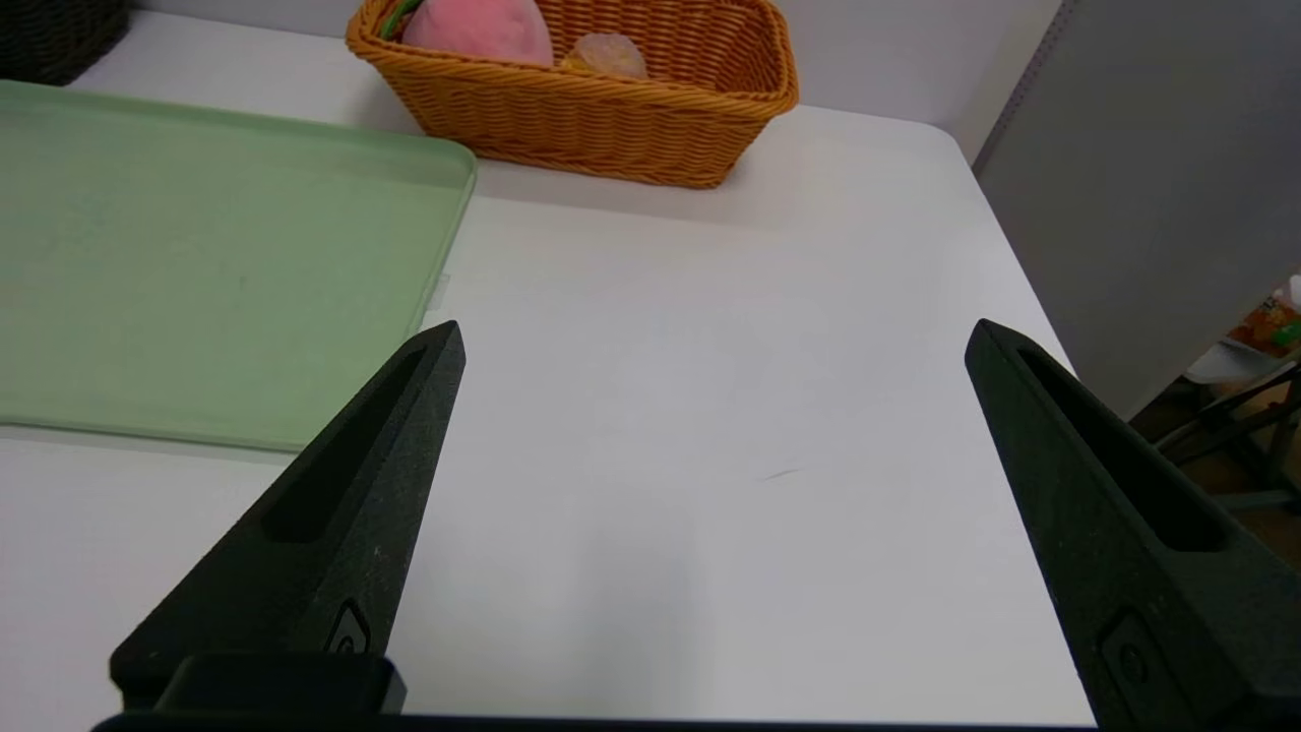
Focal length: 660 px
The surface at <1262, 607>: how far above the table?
~218 mm.
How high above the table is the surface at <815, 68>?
~33 mm.
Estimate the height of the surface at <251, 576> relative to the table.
~205 mm.
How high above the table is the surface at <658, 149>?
~33 mm.
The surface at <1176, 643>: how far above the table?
~213 mm.
